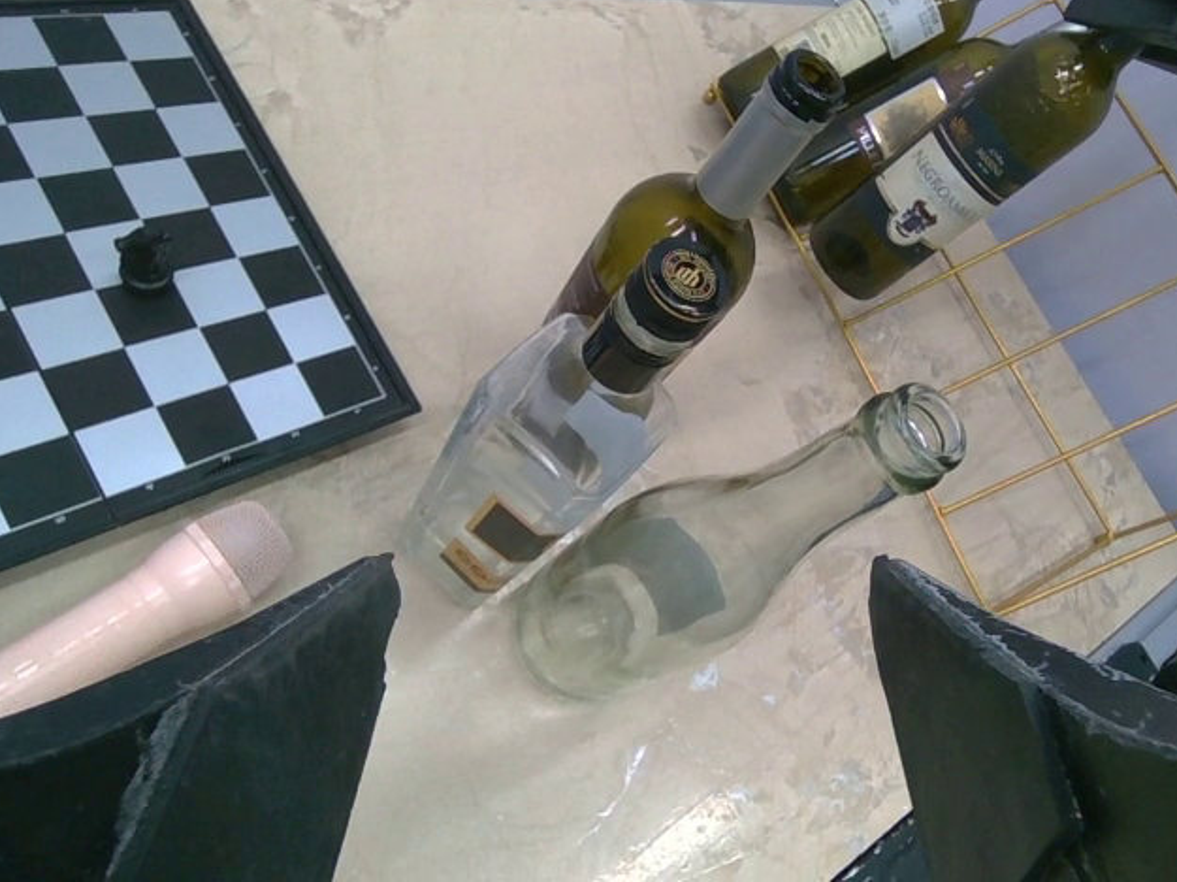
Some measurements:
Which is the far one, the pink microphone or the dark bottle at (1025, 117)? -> The dark bottle.
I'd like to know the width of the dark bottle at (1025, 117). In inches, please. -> 2.7 inches.
